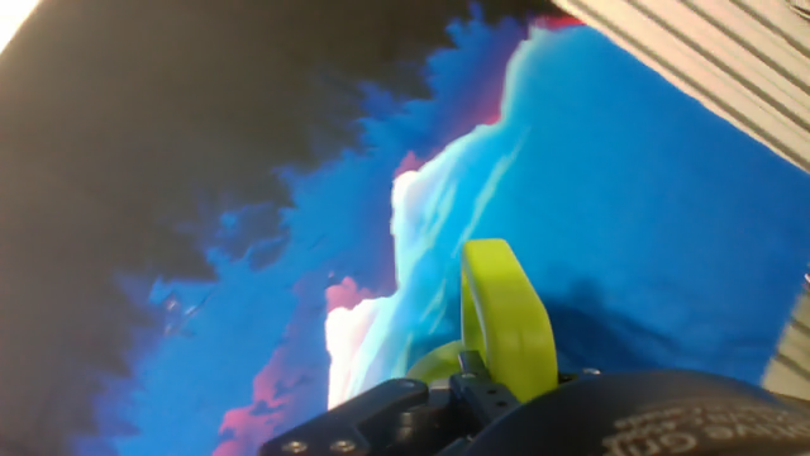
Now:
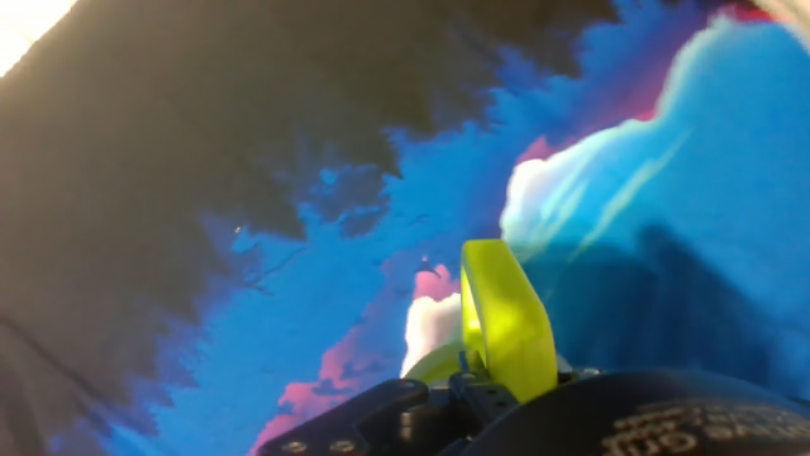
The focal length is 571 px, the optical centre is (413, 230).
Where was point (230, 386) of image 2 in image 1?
[171, 427]
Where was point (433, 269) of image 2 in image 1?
[340, 282]
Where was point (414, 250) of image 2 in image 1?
[320, 268]
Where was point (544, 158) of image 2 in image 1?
[417, 169]
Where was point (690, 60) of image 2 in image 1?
[519, 68]
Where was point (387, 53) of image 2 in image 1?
[263, 104]
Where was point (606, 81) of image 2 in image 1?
[455, 97]
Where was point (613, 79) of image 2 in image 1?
[460, 94]
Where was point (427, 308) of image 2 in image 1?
[343, 317]
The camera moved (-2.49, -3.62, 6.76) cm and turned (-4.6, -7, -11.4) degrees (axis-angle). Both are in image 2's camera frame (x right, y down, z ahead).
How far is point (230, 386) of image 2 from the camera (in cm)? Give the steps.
Same point in image 1: (171, 427)
Lens distortion: small
With the camera's turn undone = (171, 427) rotated by (4.6, 7, 11.4) degrees = (226, 328)
Shift in y = 328 - 386 = -58 px
Pixels from centre = 328 - 230 = 98 px
Depth = (focal length * move down - pixels from centre * move ahead) / shift = (571 * (-3.62) - 98 * 6.76) / (-58) = (-2067.02 - 662.48) / (-58) = -2729.5 / (-58) = 47.1 cm
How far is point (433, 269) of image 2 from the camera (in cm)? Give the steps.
Same point in image 1: (340, 282)
Lens distortion: small
With the camera's turn undone = (340, 282) rotated by (4.6, 7, 11.4) degrees = (406, 228)
Shift in y = 228 - 269 = -41 px
Pixels from centre = 228 - 230 = -2 px
Depth = (focal length * move down - pixels from centre * move ahead) / shift = (571 * (-3.62) - (-2) * 6.76) / (-41) = (-2067.02 - (-13.52)) / (-41) = -2053.5 / (-41) = 50.1 cm
